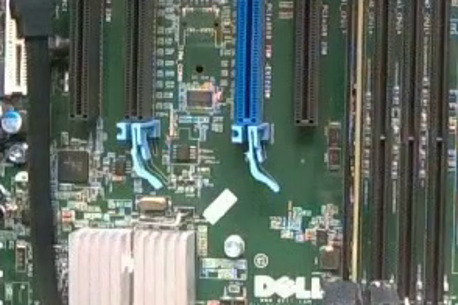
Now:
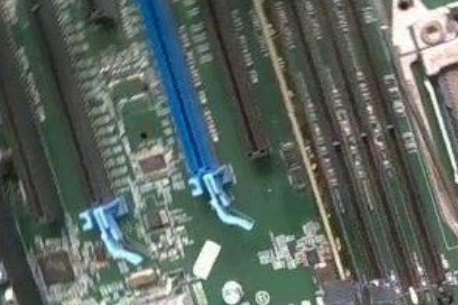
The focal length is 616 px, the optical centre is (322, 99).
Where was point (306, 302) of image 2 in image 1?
[300, 278]
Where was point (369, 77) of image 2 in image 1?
[436, 85]
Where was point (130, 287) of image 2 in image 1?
[138, 208]
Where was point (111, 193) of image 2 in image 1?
[150, 113]
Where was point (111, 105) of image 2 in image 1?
[178, 29]
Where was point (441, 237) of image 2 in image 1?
[450, 259]
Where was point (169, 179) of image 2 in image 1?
[209, 118]
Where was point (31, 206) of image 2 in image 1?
[72, 100]
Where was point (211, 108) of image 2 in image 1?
[272, 64]
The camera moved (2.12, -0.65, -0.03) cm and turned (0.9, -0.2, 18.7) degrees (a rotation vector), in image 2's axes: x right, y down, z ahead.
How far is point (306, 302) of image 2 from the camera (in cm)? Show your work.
Same point in image 1: (300, 278)
Lens distortion: small
With the camera's turn undone = (300, 278) rotated by (-0.9, 0.2, -18.7) degrees = (362, 286)
Shift in x = 362 − 306 = 56 px
Pixels from centre = 362 − 322 = 40 px
Depth = (focal length × move right − pixels from centre × move ahead) / shift = (616 × 2.12 − 40 × (-0.03)) / 56 = (1305.92 − (-1.2)) / 56 = 1307.12 / 56 = 23.3 cm
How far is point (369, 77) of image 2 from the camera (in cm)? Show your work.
Same point in image 1: (436, 85)
Lens distortion: small
With the camera's turn undone = (436, 85) rotated by (-0.9, 0.2, -18.7) degrees = (429, 58)
Shift in x = 429 − 369 = 60 px
Pixels from centre = 429 − 322 = 107 px
Depth = (focal length × move right − pixels from centre × move ahead) / shift = (616 × 2.12 − 107 × (-0.03)) / 60 = (1305.92 − (-3.21)) / 60 = 1309.13 / 60 = 21.8 cm
